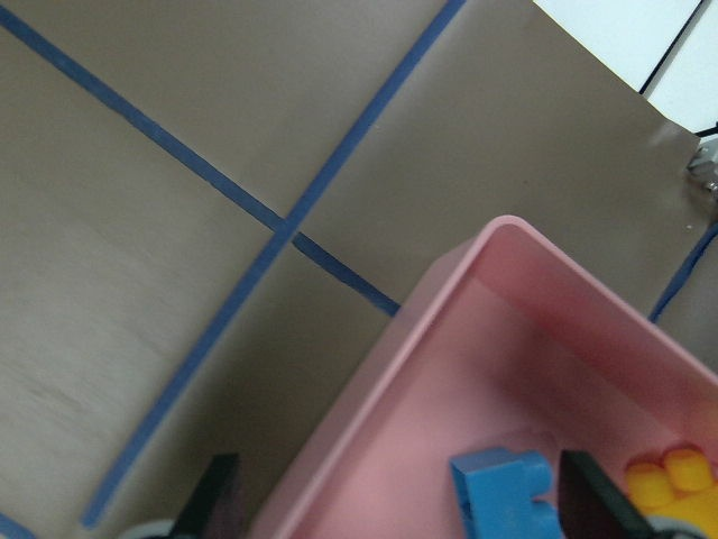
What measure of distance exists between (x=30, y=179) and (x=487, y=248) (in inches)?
10.80

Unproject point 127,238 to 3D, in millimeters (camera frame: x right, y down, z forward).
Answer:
(-143, -20, 318)

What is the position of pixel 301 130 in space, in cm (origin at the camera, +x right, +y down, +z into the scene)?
(-3.9, -9.1, 33.6)

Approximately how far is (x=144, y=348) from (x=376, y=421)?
15.2 cm

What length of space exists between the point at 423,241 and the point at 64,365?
23.4cm

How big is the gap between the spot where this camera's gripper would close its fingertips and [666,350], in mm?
181

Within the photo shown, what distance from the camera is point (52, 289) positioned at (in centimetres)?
31.1

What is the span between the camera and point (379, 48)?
1.136 ft

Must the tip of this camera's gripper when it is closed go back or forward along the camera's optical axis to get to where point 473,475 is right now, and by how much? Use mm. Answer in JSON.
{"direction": "forward", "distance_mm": 149}

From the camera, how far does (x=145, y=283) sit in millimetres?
319

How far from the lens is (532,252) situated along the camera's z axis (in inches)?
10.47

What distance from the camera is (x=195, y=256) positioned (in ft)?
1.064

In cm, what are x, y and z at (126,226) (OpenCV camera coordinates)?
(-14.4, -2.8, 31.9)

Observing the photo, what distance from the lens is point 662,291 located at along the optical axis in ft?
1.224

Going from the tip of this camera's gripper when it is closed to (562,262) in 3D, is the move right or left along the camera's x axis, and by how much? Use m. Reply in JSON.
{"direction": "right", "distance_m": 0.086}

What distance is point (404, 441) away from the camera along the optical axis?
1.109ft

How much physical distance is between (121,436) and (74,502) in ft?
0.153

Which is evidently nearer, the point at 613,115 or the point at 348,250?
the point at 348,250

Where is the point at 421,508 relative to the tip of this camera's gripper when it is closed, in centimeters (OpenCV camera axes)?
(2.6, 9.6, 17.8)

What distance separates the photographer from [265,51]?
0.334 metres

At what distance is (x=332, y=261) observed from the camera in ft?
1.104

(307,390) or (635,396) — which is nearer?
(307,390)

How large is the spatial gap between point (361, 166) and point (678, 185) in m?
0.233

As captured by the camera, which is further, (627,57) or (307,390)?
(627,57)

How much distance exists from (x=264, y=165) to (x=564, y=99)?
0.215 m
